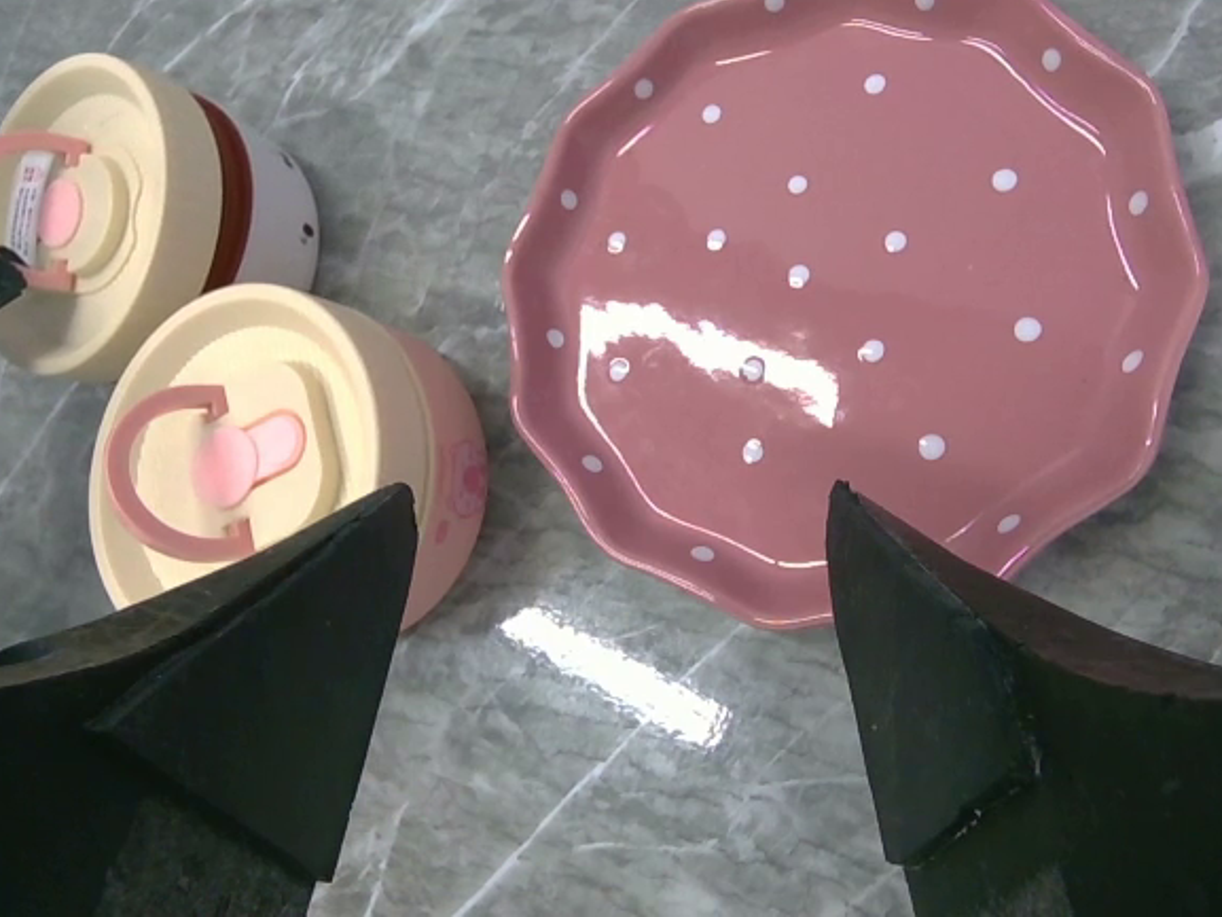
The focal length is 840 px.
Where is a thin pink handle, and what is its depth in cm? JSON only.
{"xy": [208, 399], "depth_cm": 25.2}
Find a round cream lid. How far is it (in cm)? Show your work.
Pixel: (142, 195)
Endpoints: (97, 379), (118, 59)
Size in the image = sqrt((118 - 97)**2 + (379 - 59)**2) = 321 px
Actual size ~ 11.0 cm
Distance = focal length * actual size / size in the image = 840 * 11.0 / 321 = 28.8 cm
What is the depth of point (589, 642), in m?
0.267
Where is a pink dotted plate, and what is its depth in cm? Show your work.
Pixel: (863, 234)
Endpoints: (512, 372), (1185, 200)
Size in the image = sqrt((1185 - 512)**2 + (372 - 200)**2) = 695 px
Actual size ~ 19.0 cm
Distance = focal length * actual size / size in the image = 840 * 19.0 / 695 = 23.0 cm
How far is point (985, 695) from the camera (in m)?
0.077
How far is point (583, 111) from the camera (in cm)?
27.2
